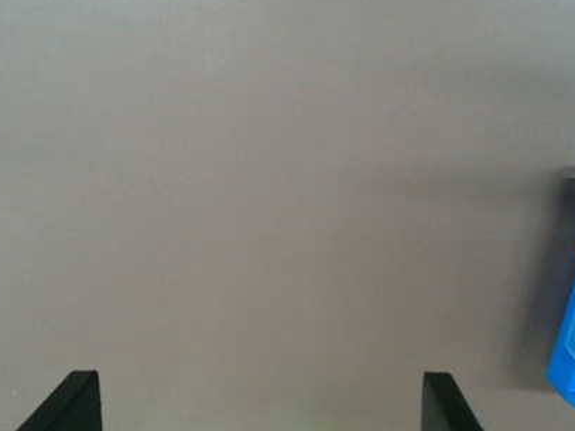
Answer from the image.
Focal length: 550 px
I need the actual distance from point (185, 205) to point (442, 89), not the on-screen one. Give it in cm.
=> Approximately 30.1 cm
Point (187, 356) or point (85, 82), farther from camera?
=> Point (187, 356)
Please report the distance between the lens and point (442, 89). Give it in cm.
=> Approximately 54.2 cm
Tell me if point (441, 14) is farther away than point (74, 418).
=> Yes
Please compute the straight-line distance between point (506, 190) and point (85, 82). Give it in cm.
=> Approximately 45.8 cm
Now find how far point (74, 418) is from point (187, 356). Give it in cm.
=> Approximately 57.0 cm
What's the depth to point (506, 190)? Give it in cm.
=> Approximately 57.2 cm
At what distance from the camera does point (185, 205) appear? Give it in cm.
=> Approximately 61.4 cm
